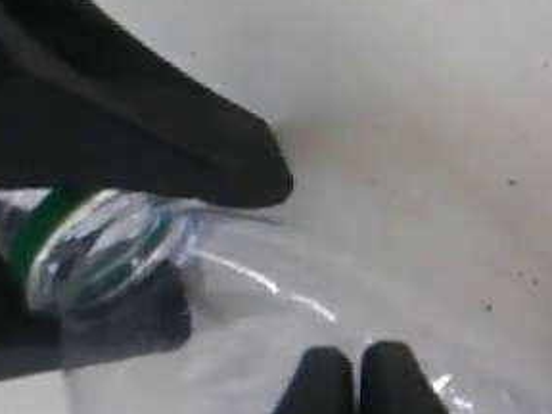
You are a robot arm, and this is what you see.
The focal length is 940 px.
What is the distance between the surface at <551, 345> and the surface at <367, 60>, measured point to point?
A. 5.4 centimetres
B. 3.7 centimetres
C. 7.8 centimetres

A

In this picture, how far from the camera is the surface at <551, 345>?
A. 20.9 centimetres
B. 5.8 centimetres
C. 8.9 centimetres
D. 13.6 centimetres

D

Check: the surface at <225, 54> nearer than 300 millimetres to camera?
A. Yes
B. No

A

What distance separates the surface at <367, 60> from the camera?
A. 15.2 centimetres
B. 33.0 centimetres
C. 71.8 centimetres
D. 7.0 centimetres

A

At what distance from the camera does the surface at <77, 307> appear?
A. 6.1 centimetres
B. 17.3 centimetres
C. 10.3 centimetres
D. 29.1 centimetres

B

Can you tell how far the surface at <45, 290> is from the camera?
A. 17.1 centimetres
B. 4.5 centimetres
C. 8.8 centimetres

A

